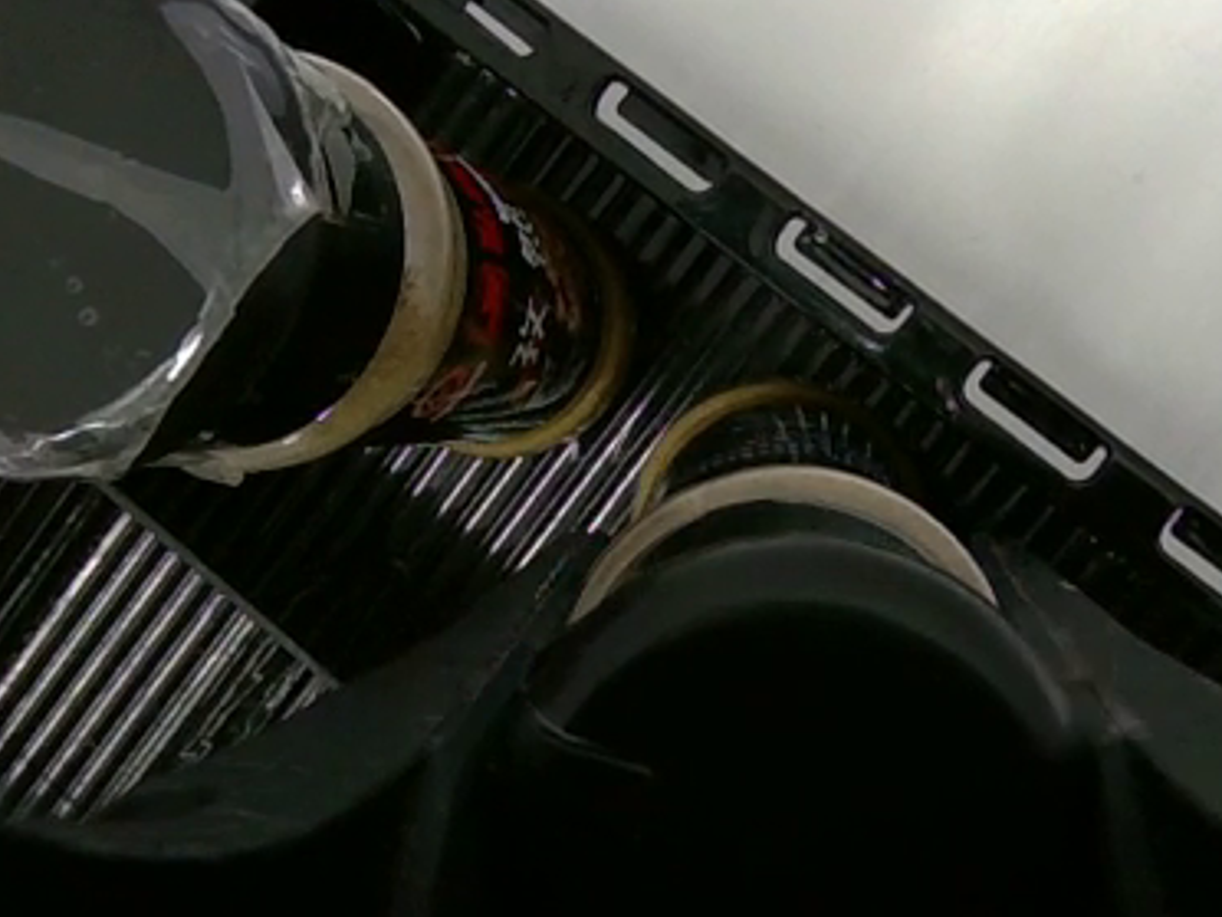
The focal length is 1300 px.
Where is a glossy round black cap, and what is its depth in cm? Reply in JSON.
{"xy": [793, 800], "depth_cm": 9.2}
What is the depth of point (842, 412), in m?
0.183
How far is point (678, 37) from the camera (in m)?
0.202
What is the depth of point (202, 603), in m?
0.199
